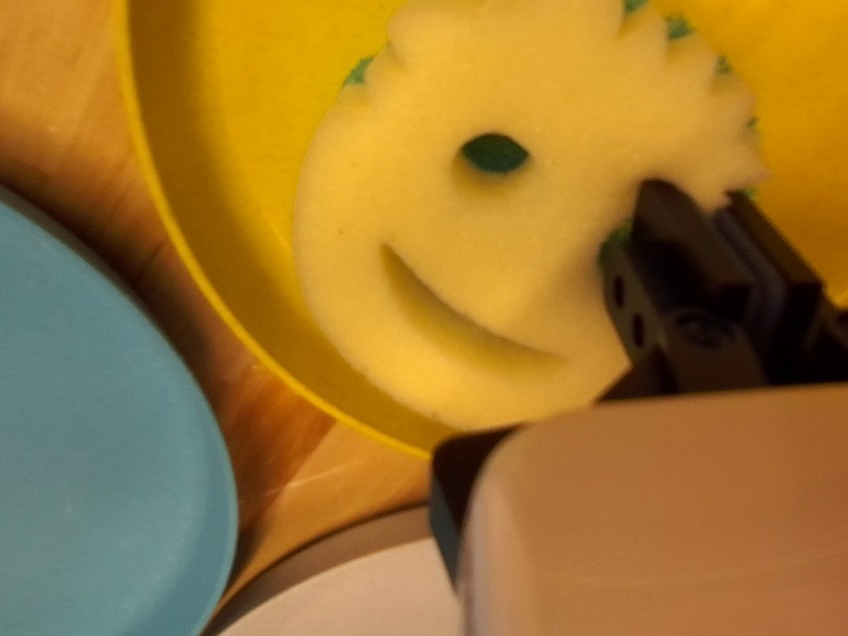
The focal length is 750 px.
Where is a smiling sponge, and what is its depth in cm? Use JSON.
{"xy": [537, 97], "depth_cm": 13.8}
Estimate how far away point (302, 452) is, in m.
0.246
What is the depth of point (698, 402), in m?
0.079
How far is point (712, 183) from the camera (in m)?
0.144
